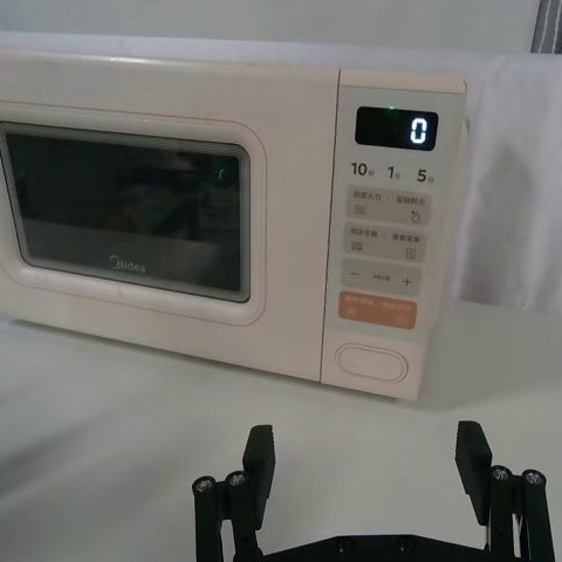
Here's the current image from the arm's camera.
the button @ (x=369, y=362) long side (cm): 6
